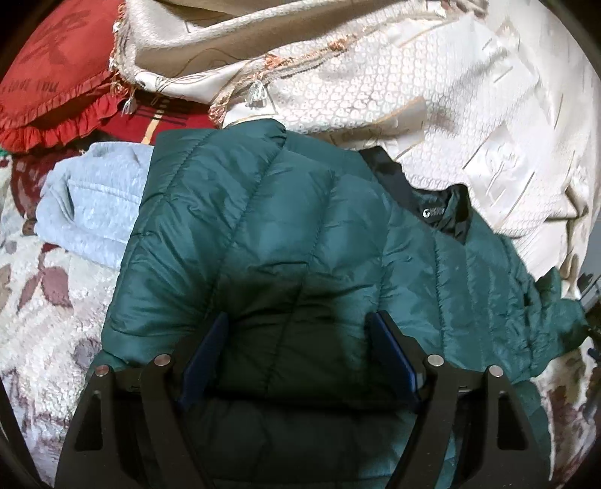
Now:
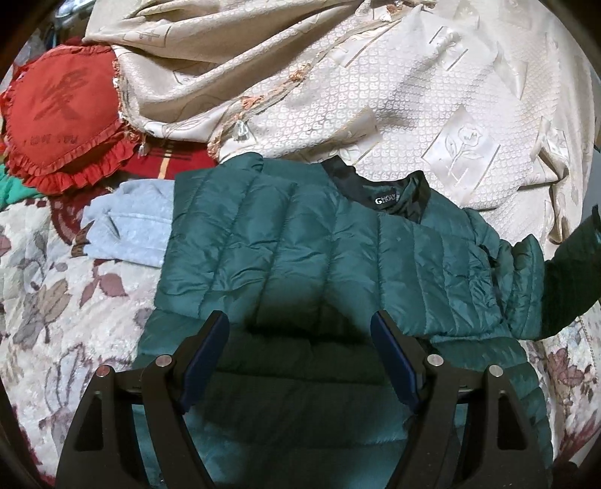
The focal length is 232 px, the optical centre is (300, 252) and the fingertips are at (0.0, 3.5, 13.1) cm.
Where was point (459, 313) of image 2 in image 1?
[501, 361]
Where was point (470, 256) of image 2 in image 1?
[510, 292]
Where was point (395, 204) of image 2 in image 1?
[441, 219]
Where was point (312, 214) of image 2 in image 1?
[360, 223]
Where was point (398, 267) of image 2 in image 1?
[459, 308]
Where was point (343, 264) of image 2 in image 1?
[400, 303]
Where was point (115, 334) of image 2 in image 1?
[50, 372]
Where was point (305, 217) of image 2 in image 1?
[351, 226]
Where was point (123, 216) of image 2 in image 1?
[83, 186]
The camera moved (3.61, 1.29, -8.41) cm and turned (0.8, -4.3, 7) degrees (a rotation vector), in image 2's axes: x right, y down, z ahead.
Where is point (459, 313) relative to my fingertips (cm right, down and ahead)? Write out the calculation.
Match in image 1: (501, 361)
Lens distortion: too large to triangulate
Depth by eye ≈ 20.7 cm
Right of the camera ≈ 17.8 cm
Down from the camera ≈ 6.9 cm
Offset = (right, down, depth) − fingertips = (17.8, 6.9, 20.7) − (0.0, 3.5, 13.1) = (17.8, 3.4, 7.6) cm
Between the fingers? no
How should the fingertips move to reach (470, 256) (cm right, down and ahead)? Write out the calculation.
Match in image 1: (510, 292)
Lens distortion: too large to triangulate
Depth by eye ≈ 25.8 cm
Right of the camera ≈ 23.6 cm
Down from the camera ≈ 0.6 cm
Offset = (right, down, depth) − fingertips = (23.6, 0.6, 25.8) − (0.0, 3.5, 13.1) = (23.6, -2.9, 12.7) cm
Between the fingers? no
